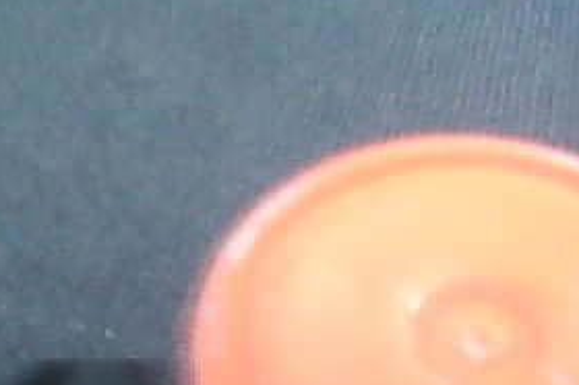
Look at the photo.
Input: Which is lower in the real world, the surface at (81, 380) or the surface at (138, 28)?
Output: surface at (138, 28)
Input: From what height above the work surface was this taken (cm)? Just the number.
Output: 13.7
